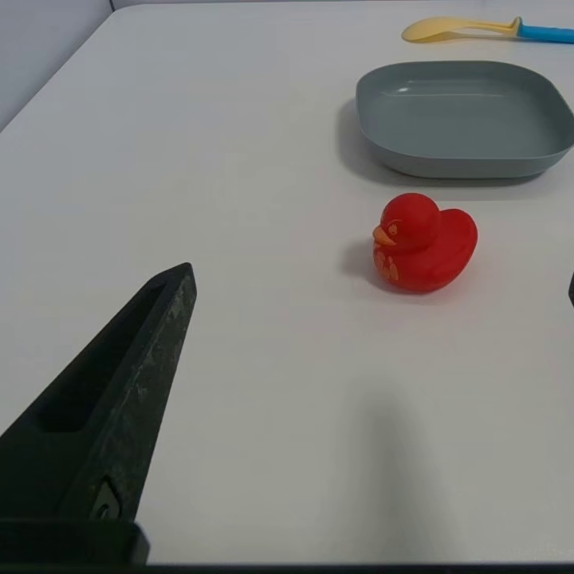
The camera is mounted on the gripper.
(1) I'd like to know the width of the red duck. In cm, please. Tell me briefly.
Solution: Close to 4.5 centimetres.
